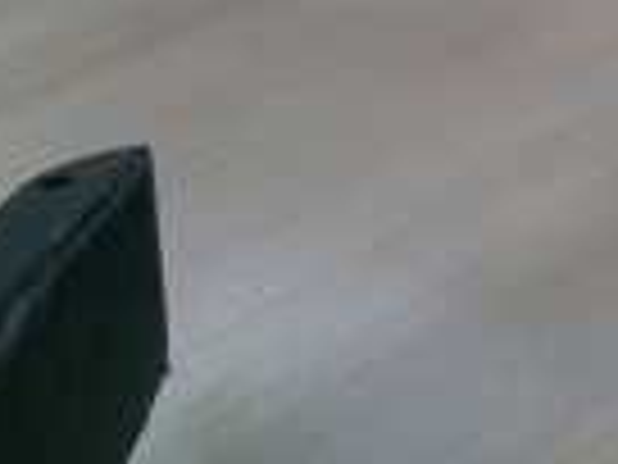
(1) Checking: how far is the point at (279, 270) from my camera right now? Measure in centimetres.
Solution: 14cm.
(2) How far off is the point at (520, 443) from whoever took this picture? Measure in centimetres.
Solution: 13cm.
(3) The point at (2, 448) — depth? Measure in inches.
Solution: 3in.
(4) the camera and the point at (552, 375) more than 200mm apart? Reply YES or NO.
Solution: NO.
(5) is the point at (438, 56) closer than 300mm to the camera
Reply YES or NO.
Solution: YES.
